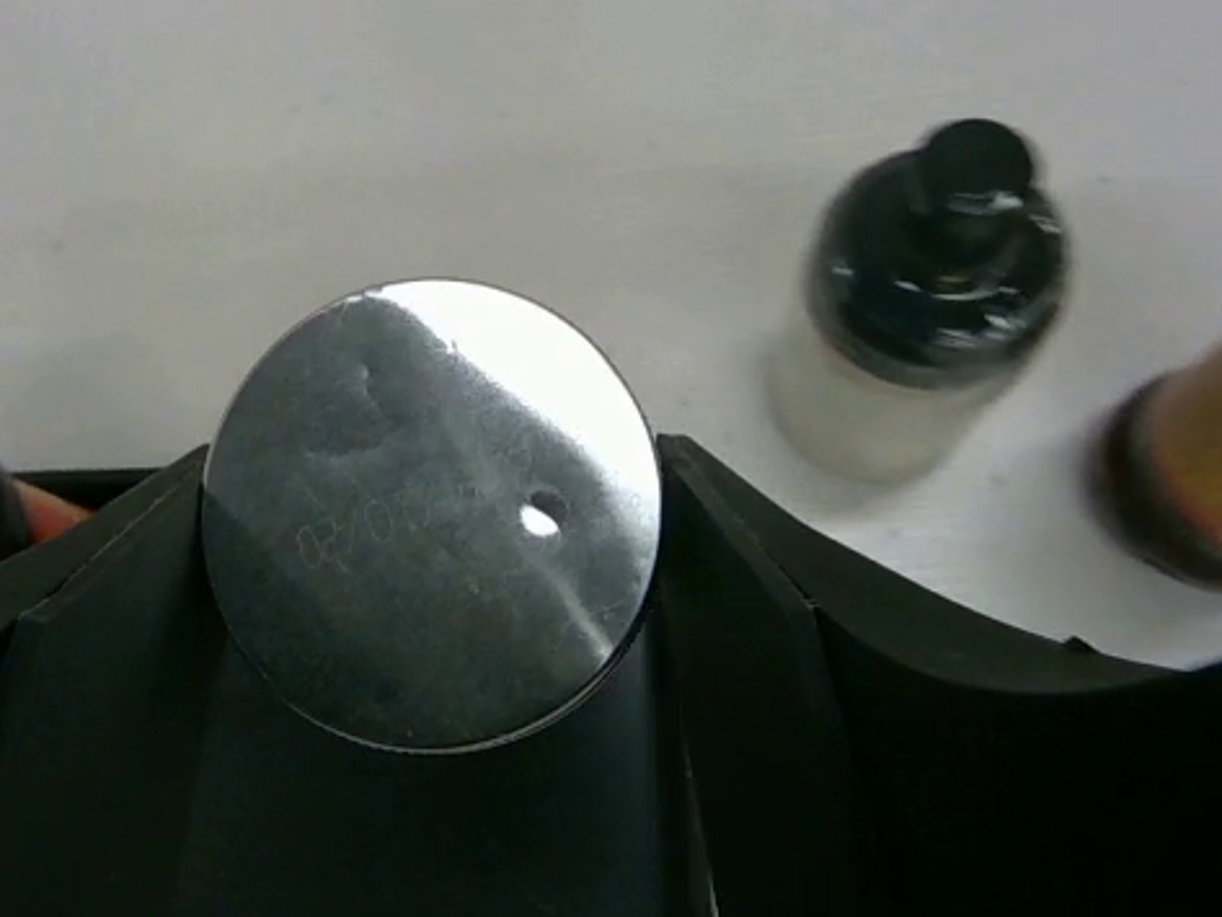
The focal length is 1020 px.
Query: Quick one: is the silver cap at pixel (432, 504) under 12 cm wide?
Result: Yes.
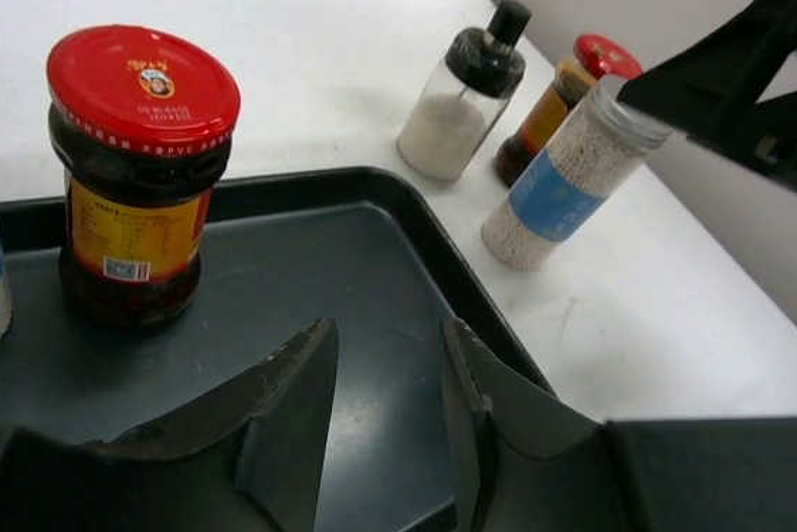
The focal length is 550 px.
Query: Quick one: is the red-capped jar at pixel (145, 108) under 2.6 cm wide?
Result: No.
